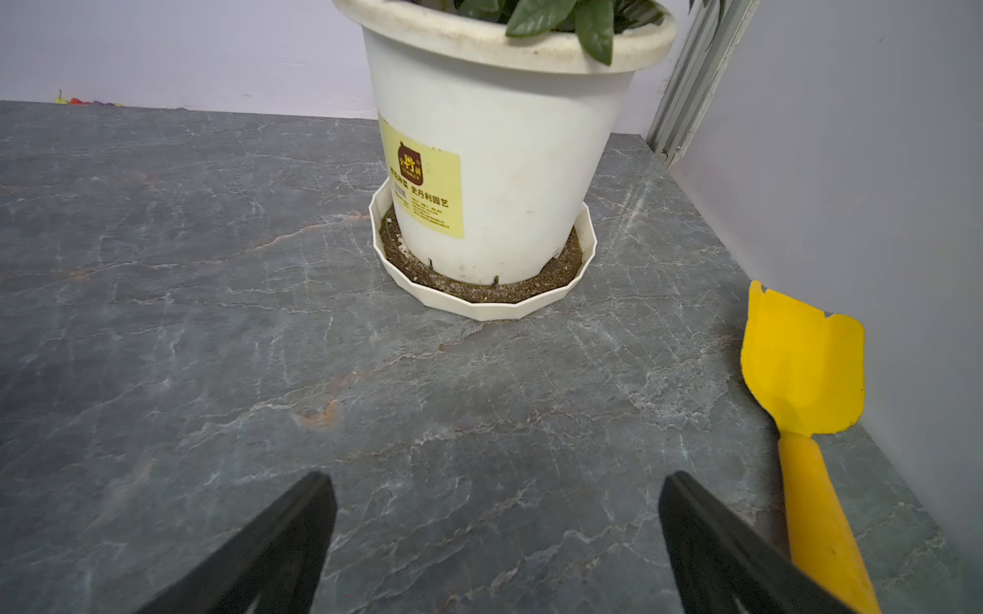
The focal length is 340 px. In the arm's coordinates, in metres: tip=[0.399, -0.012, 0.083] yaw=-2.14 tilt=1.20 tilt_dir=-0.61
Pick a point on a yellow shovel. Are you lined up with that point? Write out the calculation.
Yellow shovel: pixel (804, 348)
Spot straight below the gripper: (479, 542)
Error right in the image ≈ 0.203 m
Error up in the image ≈ 0.100 m
Image right, in the arm's axes = (cos(yaw), sin(yaw)) = (cos(-2.14), sin(-2.14)) = (-0.539, -0.842)
Image up, in the arm's axes = (-sin(yaw), cos(yaw)) = (0.842, -0.539)
Move = error right × image right + error up × image up = 0.203 × (-0.539, -0.842) + 0.100 × (0.842, -0.539) = (-0.025, -0.225) m
Goal = tip + move = (0.399, -0.012) + (-0.025, -0.225) = (0.374, -0.237) m
Length of the move = √((-0.025)² + (-0.225)²) = 0.226 m
Lined up (within 0.02 m)? 0.226 ≥ 0.02, so no
